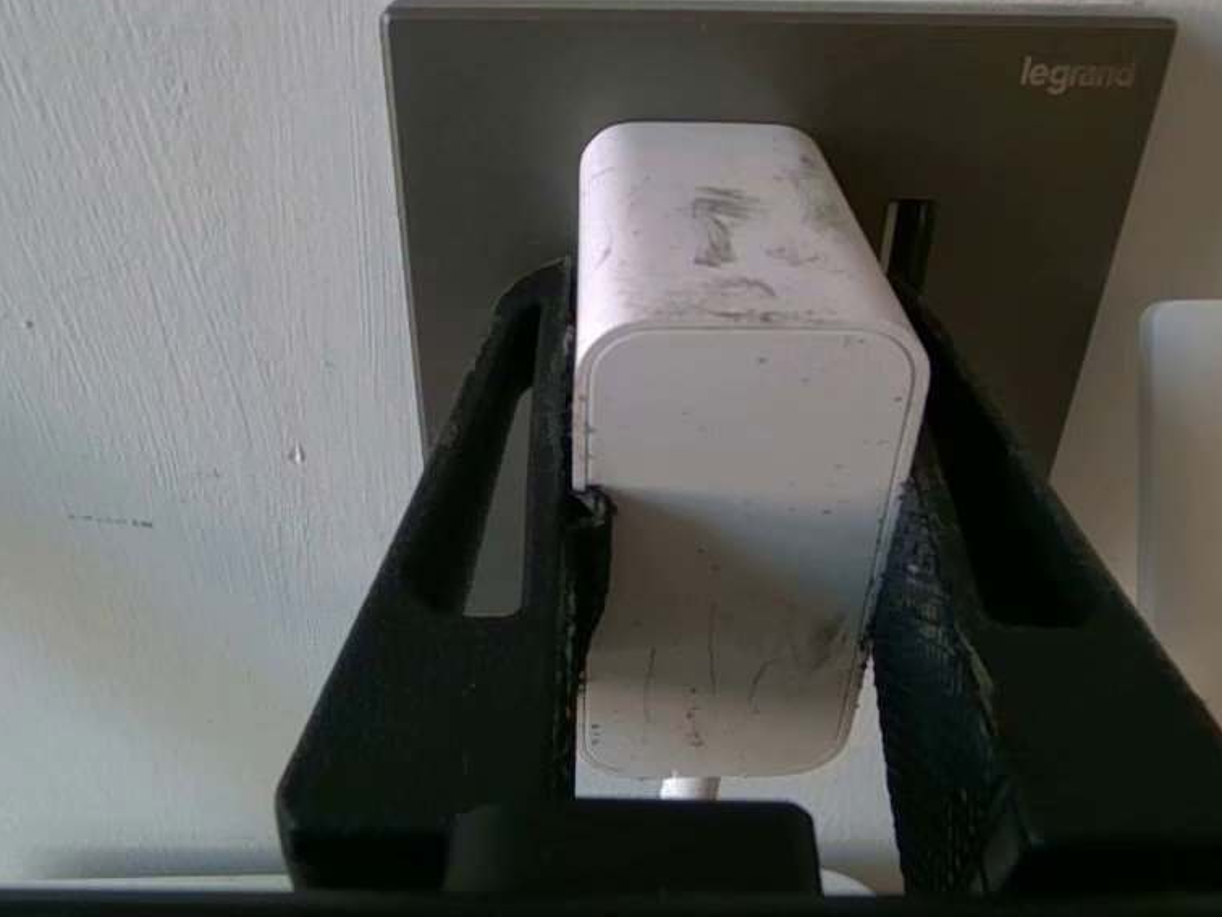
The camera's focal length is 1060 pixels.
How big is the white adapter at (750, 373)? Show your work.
True size ~ 7.4 cm
Opposite edges: (740, 774), (757, 124)
Size in the image = sqrt((757 - 740)**2 + (774 - 124)**2) = 650 px
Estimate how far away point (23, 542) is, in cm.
17.1
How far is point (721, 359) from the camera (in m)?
0.091
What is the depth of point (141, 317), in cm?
14.8
